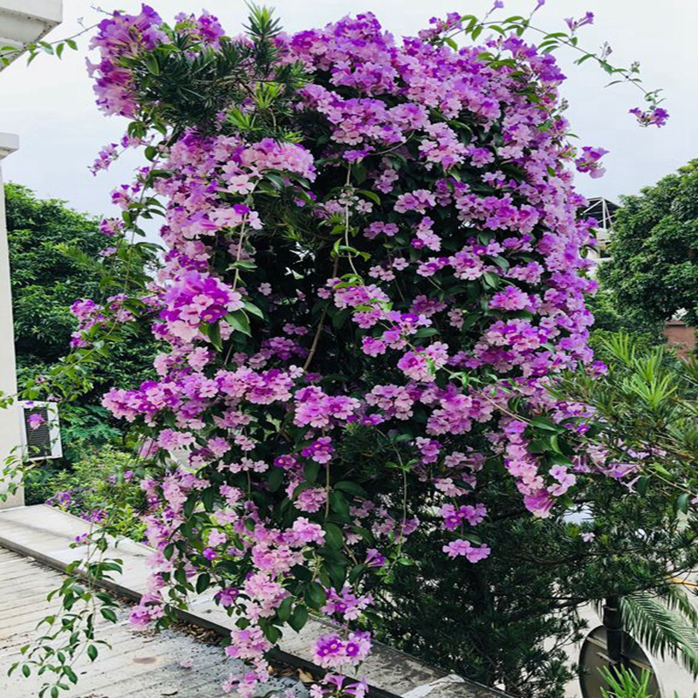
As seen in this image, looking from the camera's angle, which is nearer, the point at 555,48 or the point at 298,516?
the point at 298,516

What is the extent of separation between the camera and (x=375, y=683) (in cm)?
172

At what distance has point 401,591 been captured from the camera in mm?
2027

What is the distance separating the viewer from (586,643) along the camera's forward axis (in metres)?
2.37

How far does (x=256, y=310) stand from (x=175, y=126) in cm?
52

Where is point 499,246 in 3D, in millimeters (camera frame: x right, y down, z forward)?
(329, -224, 1455)

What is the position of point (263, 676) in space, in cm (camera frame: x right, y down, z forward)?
(-19, 72, 147)

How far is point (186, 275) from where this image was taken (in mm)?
1188

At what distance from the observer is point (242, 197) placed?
4.42 ft

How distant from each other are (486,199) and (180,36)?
0.73 m

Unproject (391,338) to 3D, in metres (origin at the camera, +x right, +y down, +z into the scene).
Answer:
(0.08, -0.02, 1.31)

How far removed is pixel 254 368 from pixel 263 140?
1.58 ft

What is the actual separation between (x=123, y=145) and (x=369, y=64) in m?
0.69

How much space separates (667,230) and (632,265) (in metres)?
0.97

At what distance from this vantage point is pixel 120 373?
8703 mm

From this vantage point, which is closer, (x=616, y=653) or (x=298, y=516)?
(x=298, y=516)

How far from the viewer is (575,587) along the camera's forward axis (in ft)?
6.10

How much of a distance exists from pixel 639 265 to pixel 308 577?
1386 centimetres

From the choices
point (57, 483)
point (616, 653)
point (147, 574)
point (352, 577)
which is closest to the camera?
point (352, 577)

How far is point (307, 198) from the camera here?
131 cm

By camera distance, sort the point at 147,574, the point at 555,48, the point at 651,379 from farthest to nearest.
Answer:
the point at 147,574 > the point at 555,48 > the point at 651,379

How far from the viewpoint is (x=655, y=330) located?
15164 mm

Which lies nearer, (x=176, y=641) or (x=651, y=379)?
(x=651, y=379)
